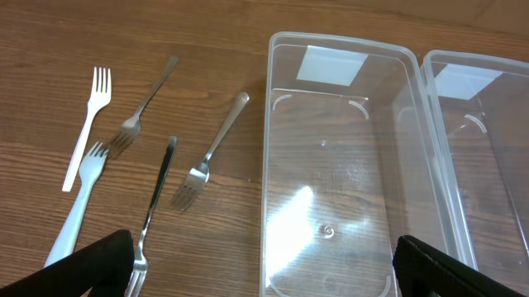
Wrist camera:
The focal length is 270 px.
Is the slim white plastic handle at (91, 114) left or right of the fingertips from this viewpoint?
Left
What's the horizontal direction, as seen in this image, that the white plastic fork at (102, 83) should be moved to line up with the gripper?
Right
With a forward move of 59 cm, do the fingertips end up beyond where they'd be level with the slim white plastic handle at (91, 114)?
Yep
